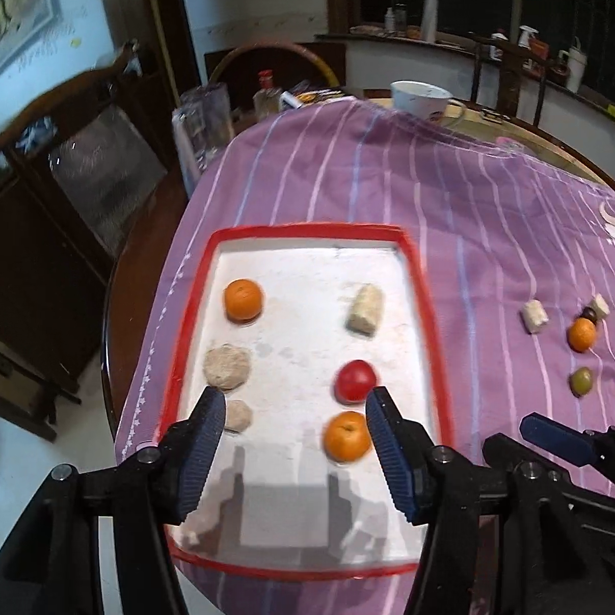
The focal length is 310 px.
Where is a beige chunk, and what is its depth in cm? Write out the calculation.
Position in the image: (228, 365)
Edge pixels: (203, 367), (250, 367)
Apparent size = 250 - 203 = 47 px
Physical size ≈ 3.7 cm
Distance from the camera = focal length × physical size / apparent size = 310 × 3.7 / 47 = 24.4 cm
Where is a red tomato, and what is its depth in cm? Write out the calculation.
Position in the image: (355, 378)
Edge pixels: (339, 401), (368, 364)
Apparent size = √((368 - 339)² + (401 - 364)²) = 47 px
Physical size ≈ 3.5 cm
Distance from the camera = focal length × physical size / apparent size = 310 × 3.5 / 47 = 23.1 cm
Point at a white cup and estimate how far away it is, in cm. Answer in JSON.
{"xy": [423, 100], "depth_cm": 37.9}
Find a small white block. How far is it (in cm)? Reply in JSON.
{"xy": [533, 314], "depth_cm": 24.1}
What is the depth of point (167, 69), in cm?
109.8
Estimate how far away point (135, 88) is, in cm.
92.8
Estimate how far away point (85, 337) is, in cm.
109.1
